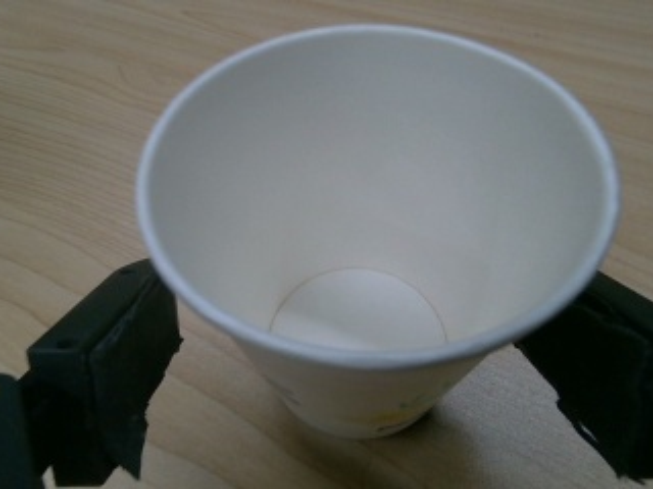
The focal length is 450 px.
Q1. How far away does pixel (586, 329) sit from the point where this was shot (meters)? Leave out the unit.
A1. 0.073

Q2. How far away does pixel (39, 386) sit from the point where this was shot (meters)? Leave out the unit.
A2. 0.061

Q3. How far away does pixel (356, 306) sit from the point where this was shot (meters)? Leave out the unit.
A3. 0.120

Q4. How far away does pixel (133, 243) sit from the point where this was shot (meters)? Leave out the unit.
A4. 0.163

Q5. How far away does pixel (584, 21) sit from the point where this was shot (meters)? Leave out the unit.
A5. 0.243

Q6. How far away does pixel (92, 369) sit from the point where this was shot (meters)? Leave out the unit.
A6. 0.061

